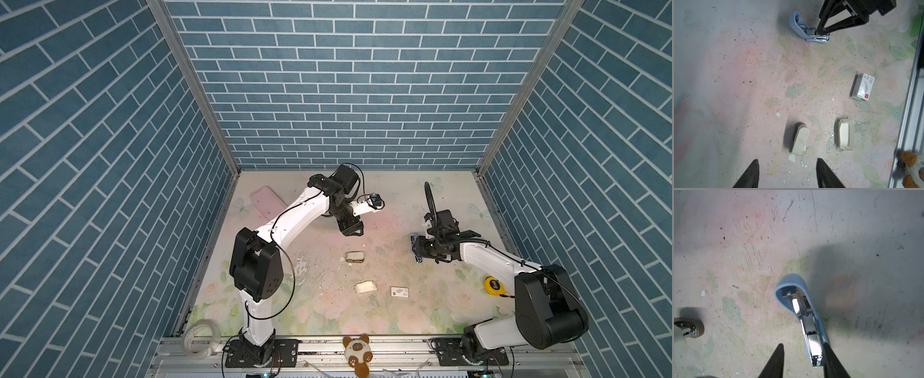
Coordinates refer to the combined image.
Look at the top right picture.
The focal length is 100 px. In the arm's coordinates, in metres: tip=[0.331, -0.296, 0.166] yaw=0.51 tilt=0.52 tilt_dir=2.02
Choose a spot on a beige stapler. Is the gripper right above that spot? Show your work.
Beige stapler: pixel (799, 140)
Spot straight below the gripper: (783, 129)
Offset right in the image ~ 0.031 m
Offset up in the image ~ -0.014 m
Image right, in the arm's axes = (cos(yaw), sin(yaw)) = (cos(0.51), sin(0.51)) = (0.873, 0.488)
Image up, in the arm's axes = (-sin(yaw), cos(yaw)) = (-0.488, 0.873)
Move = offset right * image right + offset up * image up = 0.031 * (0.873, 0.488) + (-0.014) * (-0.488, 0.873) = (0.034, 0.003) m
Goal = tip + move = (0.331, -0.296) + (0.034, 0.003) = (0.365, -0.293) m
Length of the move = sqrt(0.034**2 + 0.003**2) = 0.034 m
Lined up (within 0.02 m)? 0.034 >= 0.02, so no
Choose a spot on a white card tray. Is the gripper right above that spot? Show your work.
White card tray: pixel (846, 134)
Spot straight below the gripper: (783, 129)
Offset right in the image ~ 0.148 m
Offset up in the image ~ -0.013 m
Image right, in the arm's axes = (cos(yaw), sin(yaw)) = (cos(0.51), sin(0.51)) = (0.873, 0.488)
Image up, in the arm's axes = (-sin(yaw), cos(yaw)) = (-0.488, 0.873)
Move = offset right * image right + offset up * image up = 0.148 * (0.873, 0.488) + (-0.013) * (-0.488, 0.873) = (0.136, 0.061) m
Goal = tip + move = (0.331, -0.296) + (0.136, 0.061) = (0.467, -0.235) m
Length of the move = sqrt(0.136**2 + 0.061**2) = 0.149 m
Lined up (within 0.02 m)? 0.149 >= 0.02, so no
